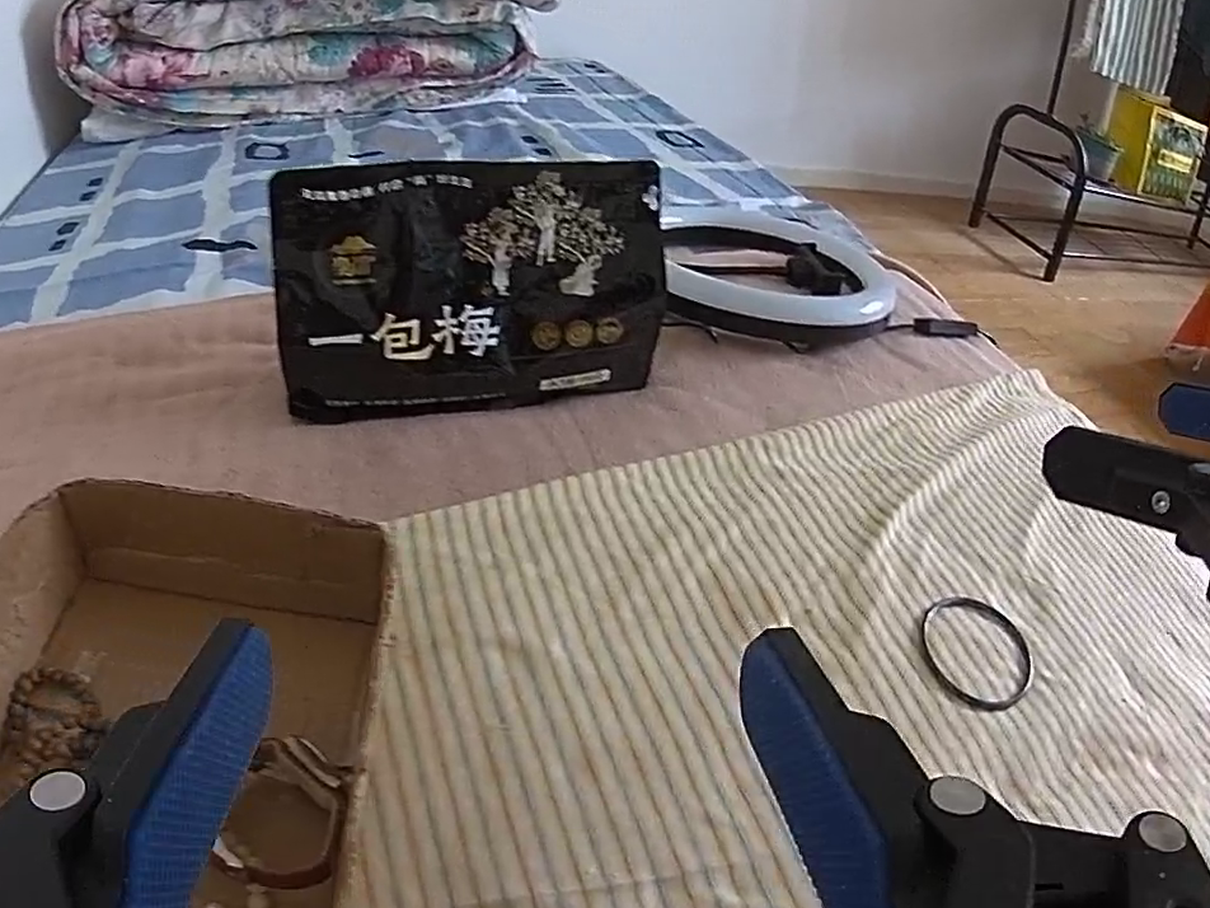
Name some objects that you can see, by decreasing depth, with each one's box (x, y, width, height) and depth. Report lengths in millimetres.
white ring light: [661, 209, 236, 134]; 540 mm
black snack bag: [269, 160, 397, 261]; 447 mm
brown leather bracelet: [214, 738, 138, 152]; 258 mm

